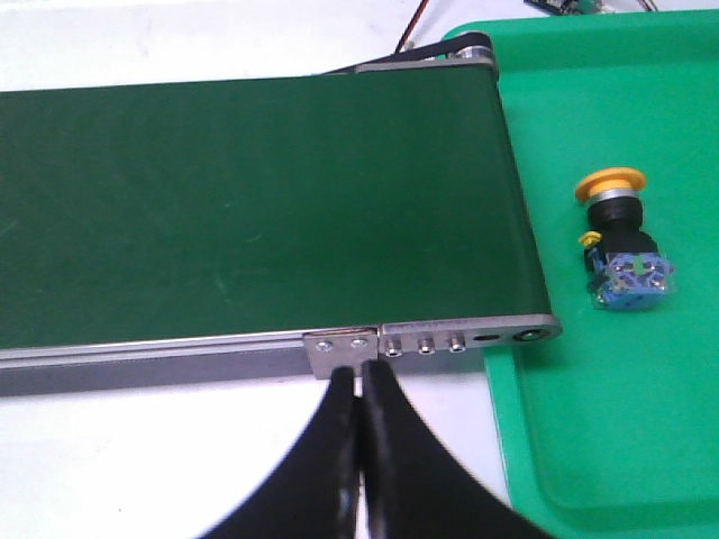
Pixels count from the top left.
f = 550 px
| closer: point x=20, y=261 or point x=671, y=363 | point x=20, y=261 |
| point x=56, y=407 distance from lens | 29.5 cm |
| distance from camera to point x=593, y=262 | 31.1 cm |
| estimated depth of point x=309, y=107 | 29.6 cm |
